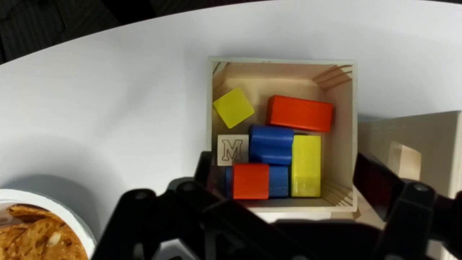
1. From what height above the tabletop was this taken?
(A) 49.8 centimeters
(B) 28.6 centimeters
B
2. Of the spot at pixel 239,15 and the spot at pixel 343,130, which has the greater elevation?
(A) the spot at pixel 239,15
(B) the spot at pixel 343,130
B
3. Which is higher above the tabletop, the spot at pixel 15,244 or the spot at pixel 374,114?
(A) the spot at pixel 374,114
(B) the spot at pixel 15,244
B
